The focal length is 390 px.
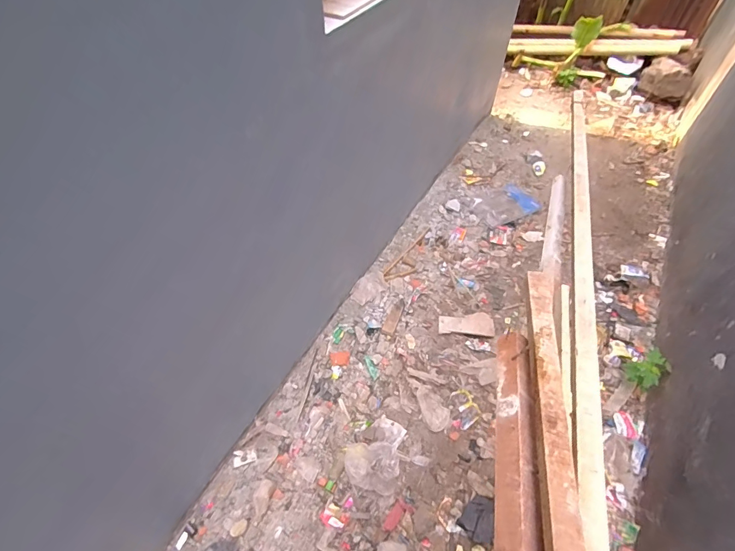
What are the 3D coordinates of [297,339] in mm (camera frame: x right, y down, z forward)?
(-258, 235, 1432)

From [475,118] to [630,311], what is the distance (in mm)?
1416

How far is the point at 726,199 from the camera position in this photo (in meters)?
1.482

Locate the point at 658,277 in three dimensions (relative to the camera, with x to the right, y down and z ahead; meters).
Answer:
(1.289, 0.011, 1.739)

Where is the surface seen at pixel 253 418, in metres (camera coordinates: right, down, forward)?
(-0.387, 0.486, 1.320)

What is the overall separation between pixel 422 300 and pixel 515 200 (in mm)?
888

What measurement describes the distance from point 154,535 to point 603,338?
5.482 ft

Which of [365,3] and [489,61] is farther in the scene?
[489,61]

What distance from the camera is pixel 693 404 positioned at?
1132 mm

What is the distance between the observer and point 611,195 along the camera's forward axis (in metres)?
2.141

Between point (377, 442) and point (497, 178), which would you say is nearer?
point (377, 442)

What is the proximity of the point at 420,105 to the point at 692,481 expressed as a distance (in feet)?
5.165

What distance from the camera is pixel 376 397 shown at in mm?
1426

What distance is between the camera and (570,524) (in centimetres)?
39.0

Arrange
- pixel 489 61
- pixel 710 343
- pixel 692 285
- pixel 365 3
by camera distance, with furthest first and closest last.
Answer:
pixel 489 61, pixel 692 285, pixel 710 343, pixel 365 3

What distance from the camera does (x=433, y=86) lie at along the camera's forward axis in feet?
5.653

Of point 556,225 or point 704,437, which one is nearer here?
point 556,225

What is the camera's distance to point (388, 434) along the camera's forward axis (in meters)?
1.349

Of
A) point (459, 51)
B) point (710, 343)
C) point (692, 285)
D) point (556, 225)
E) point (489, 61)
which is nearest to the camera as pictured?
point (556, 225)

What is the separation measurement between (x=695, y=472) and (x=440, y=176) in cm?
164.7

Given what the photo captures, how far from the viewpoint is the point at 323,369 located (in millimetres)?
1481

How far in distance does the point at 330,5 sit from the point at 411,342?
3.768 feet

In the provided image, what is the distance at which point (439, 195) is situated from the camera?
2057mm
